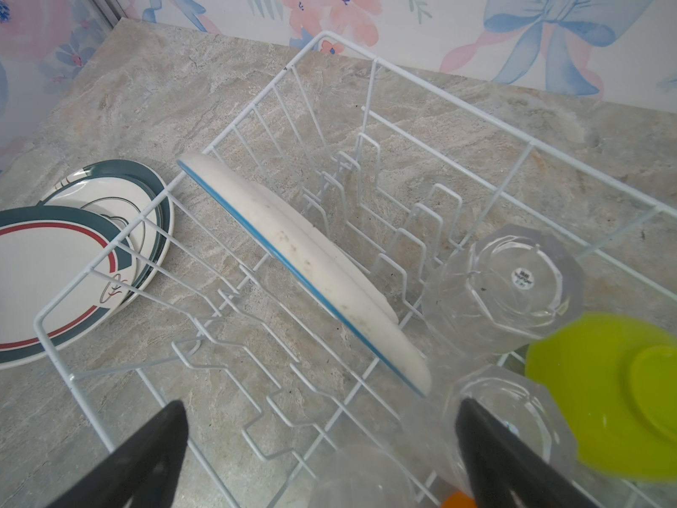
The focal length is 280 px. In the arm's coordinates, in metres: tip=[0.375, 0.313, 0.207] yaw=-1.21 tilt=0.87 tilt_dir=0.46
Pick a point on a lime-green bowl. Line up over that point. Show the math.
Lime-green bowl: pixel (641, 397)
Spot straight below the gripper: (342, 394)
Gap right in the image ≈ 0.186 m
Gap up in the image ≈ 0.001 m
Image right, in the arm's axes = (cos(yaw), sin(yaw)) = (cos(-1.21), sin(-1.21)) = (0.353, -0.936)
Image up, in the arm's axes = (-sin(yaw), cos(yaw)) = (0.936, 0.353)
Move = gap right × image right + gap up × image up = 0.186 × (0.353, -0.936) + 0.001 × (0.936, 0.353) = (0.067, -0.174) m
Goal = tip + move = (0.375, 0.313) + (0.067, -0.174) = (0.442, 0.139) m
Length of the move = √(0.067² + (-0.174)²) = 0.186 m
Already lined up (within 0.02 m)? 0.186 ≥ 0.02, so no
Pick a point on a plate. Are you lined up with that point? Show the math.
Plate: pixel (9, 258)
Spot straight below the gripper: (342, 394)
Gap right in the image ≈ -0.372 m
Gap up in the image ≈ 0.135 m
Image right, in the arm's axes = (cos(yaw), sin(yaw)) = (cos(-1.21), sin(-1.21)) = (0.353, -0.936)
Image up, in the arm's axes = (-sin(yaw), cos(yaw)) = (0.936, 0.353)
Move = gap right × image right + gap up × image up = -0.372 × (0.353, -0.936) + 0.135 × (0.936, 0.353) = (-0.005, 0.396) m
Goal = tip + move = (0.375, 0.313) + (-0.005, 0.396) = (0.370, 0.709) m
Length of the move = √((-0.005)² + 0.396²) = 0.396 m
Lined up (within 0.02 m)? 0.396 ≥ 0.02, so no
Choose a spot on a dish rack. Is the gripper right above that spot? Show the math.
Dish rack: pixel (396, 219)
Spot straight below the gripper: (342, 394)
Gap right in the image ≈ 0.067 m
Gap up in the image ≈ 0.168 m
Image right, in the arm's axes = (cos(yaw), sin(yaw)) = (cos(-1.21), sin(-1.21)) = (0.353, -0.936)
Image up, in the arm's axes = (-sin(yaw), cos(yaw)) = (0.936, 0.353)
Move = gap right × image right + gap up × image up = 0.067 × (0.353, -0.936) + 0.168 × (0.936, 0.353) = (0.181, -0.003) m
Goal = tip + move = (0.375, 0.313) + (0.181, -0.003) = (0.556, 0.310) m
Length of the move = √(0.181² + (-0.003)²) = 0.181 m
Lined up (within 0.02 m)? 0.181 ≥ 0.02, so no
